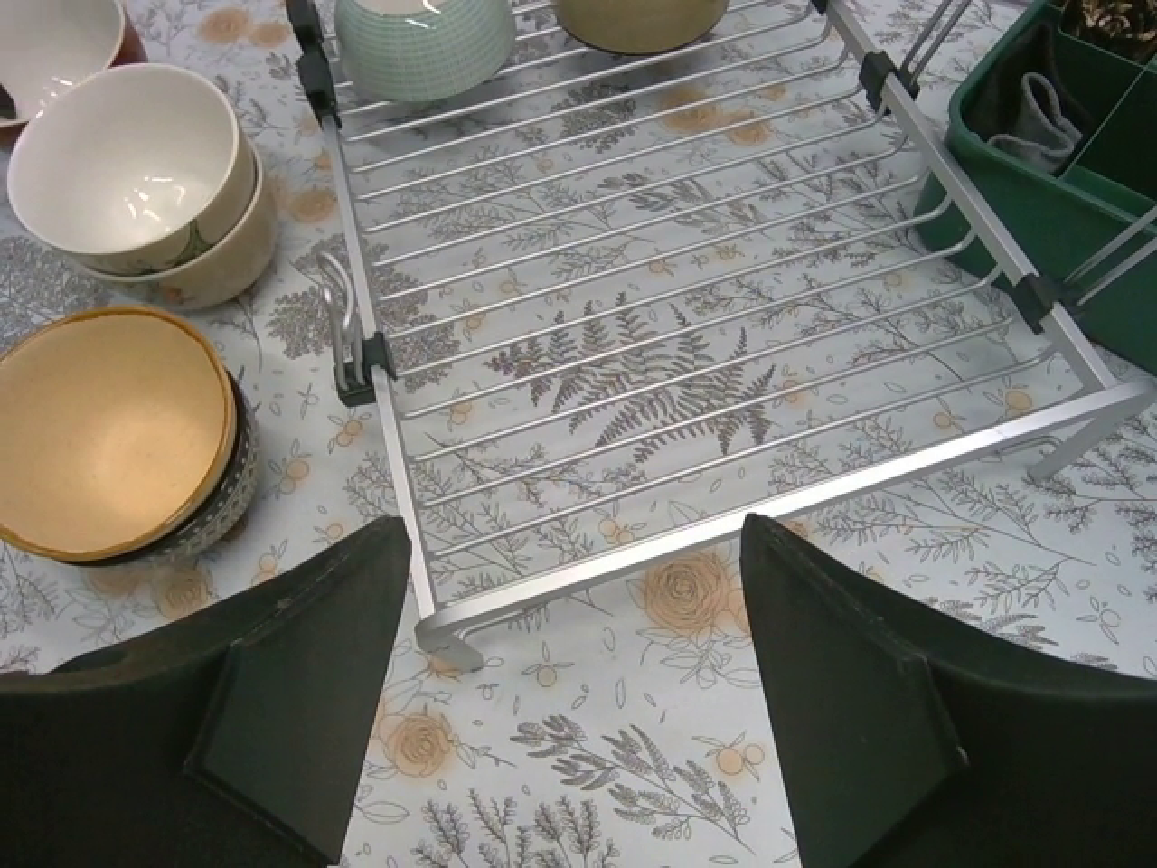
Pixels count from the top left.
The cream bowl at (x=134, y=170) less wide than 20 centimeters? Yes or no?
Yes
How far is the cream bowl at (x=134, y=170) located from the rack at (x=648, y=311)? Tell me briefly.
It's about 30.6 centimeters.
distance the pale green bowl at (x=407, y=49) and the glossy tan bowl at (x=223, y=272)
Tell me briefly.
Straight line: 16.2 centimeters.
